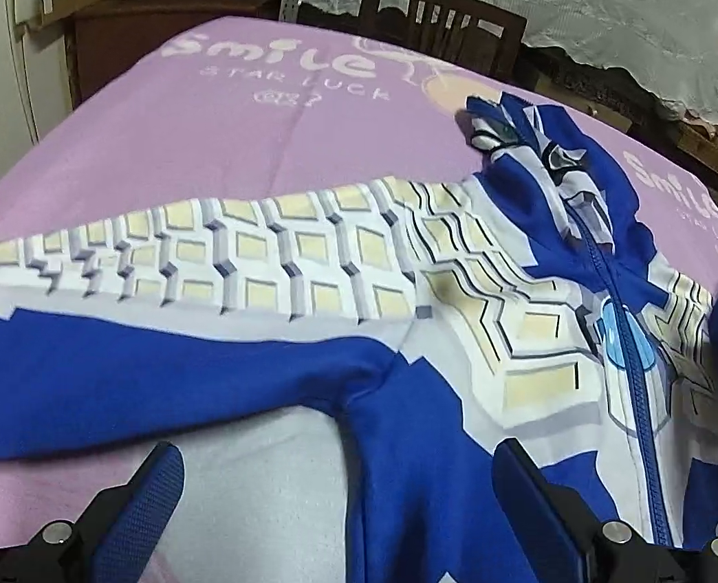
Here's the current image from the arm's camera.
i need the depth for the spot at pixel [170, 364]
I need it in inches.
Answer: Approximately 6.0 inches
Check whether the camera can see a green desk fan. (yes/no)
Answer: No
Can the camera see the jacket right now? (yes/no)
Answer: Yes
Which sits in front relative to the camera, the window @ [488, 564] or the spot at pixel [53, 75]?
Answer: Window not visible
Tell me how far it is between the spot at pixel [23, 498] and the spot at pixel [238, 5]. I need it in inches.
Answer: Approximately 46.2 inches
Determine the distance from the pink sheet @ [235, 137] to the spot at pixel [278, 194]. I need it in inches.
Answer: Approximately 3.1 inches
